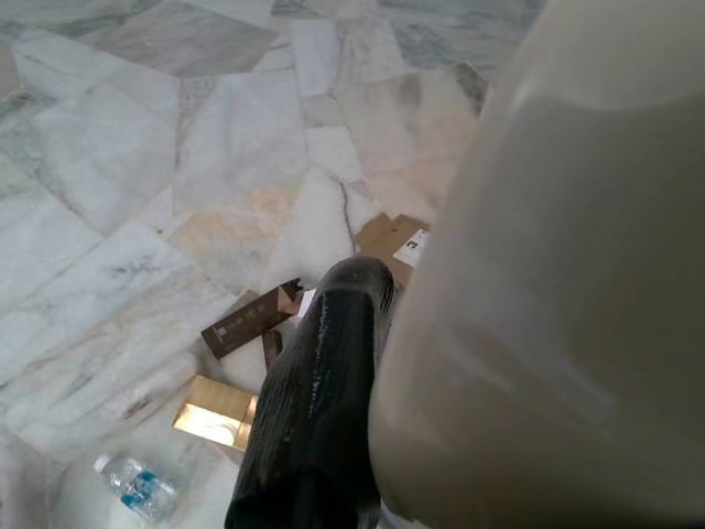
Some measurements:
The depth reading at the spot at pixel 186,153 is 102 centimeters.
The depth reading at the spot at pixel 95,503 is 66 centimeters.
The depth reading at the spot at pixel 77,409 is 72 centimeters.
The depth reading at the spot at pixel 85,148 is 102 centimeters.
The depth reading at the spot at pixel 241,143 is 105 centimeters.
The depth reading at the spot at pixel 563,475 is 7 centimeters.
